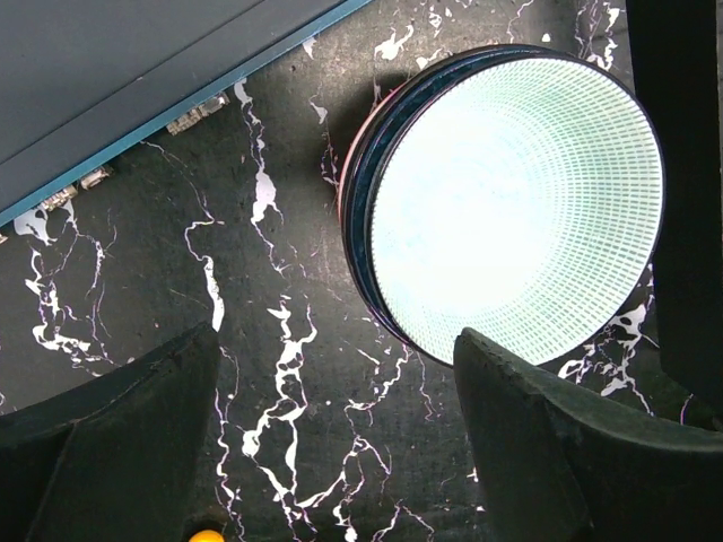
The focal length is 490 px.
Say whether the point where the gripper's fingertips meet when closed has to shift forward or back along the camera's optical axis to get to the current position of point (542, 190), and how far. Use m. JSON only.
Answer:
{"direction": "forward", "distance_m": 0.032}

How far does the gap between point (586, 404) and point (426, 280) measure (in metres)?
0.088

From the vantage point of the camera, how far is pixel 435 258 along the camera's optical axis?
0.171 meters

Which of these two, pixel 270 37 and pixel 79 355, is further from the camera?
pixel 79 355

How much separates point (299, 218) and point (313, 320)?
0.063 m

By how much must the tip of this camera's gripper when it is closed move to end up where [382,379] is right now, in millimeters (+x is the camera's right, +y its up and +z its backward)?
(21, -50, -164)

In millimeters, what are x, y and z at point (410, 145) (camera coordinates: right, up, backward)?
(15, 39, -152)

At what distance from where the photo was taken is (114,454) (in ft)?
0.263

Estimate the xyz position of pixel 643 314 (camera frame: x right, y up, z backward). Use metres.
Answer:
(0.184, -0.028, -0.324)

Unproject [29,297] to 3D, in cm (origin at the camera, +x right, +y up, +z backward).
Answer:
(-18.4, -1.5, -26.2)

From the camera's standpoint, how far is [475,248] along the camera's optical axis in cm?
17.7

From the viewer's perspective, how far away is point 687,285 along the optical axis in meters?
0.274

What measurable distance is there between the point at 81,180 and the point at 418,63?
175mm

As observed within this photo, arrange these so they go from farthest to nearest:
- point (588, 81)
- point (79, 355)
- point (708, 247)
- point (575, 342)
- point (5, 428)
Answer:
point (79, 355), point (708, 247), point (575, 342), point (588, 81), point (5, 428)

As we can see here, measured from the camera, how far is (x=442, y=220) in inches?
6.65

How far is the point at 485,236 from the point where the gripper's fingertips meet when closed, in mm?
68

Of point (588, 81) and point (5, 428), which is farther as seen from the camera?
point (588, 81)

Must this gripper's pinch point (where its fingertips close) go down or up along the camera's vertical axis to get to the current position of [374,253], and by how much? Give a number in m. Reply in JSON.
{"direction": "up", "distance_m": 0.025}

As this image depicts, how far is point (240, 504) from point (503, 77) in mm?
311

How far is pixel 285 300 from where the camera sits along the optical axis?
0.934 ft

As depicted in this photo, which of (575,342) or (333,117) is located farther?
(333,117)

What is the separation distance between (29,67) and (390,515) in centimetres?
34.3

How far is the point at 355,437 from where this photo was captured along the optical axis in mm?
325

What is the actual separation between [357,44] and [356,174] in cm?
10.6

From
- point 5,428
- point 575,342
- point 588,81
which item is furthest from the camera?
point 575,342

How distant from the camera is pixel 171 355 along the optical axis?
111 mm

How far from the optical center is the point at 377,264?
0.161 m
